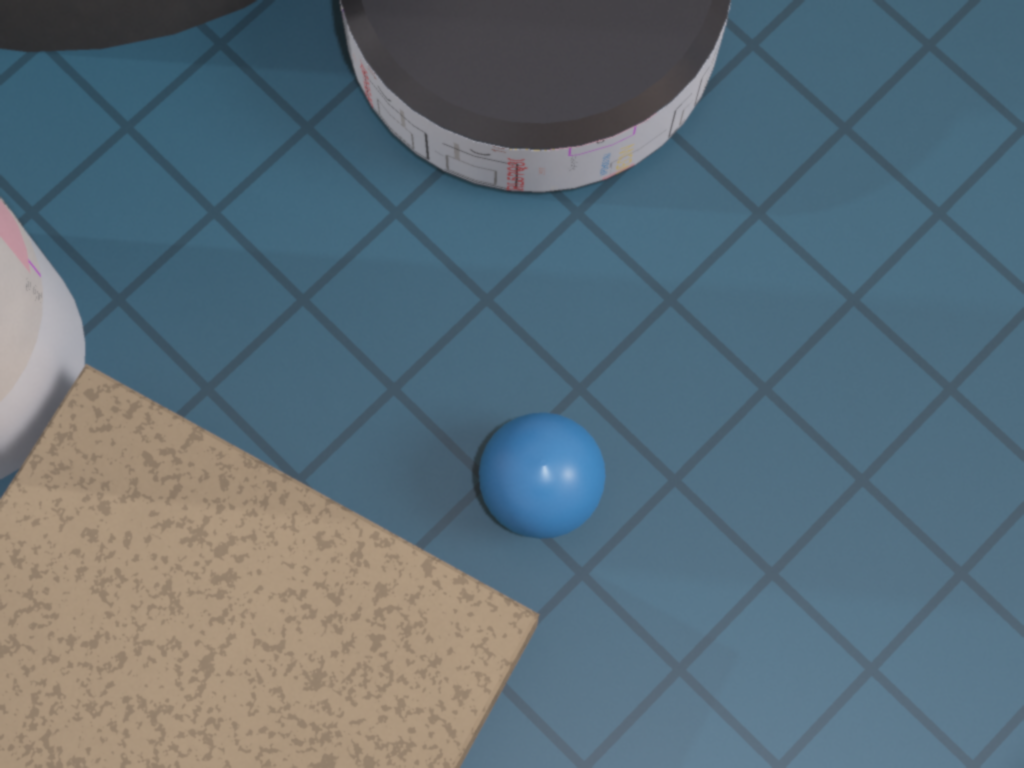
distance from camera to the ball @ (542, 475) (cm): 37.7
point (86, 379) depth estimate (cm): 38.2
camera-to-point (44, 574) distance (cm): 37.3
point (27, 658) depth (from camera) (cm): 36.9
measured depth of point (708, 311) (cm): 41.3
point (632, 45) depth (cm): 39.1
point (519, 624) camera depth (cm): 37.1
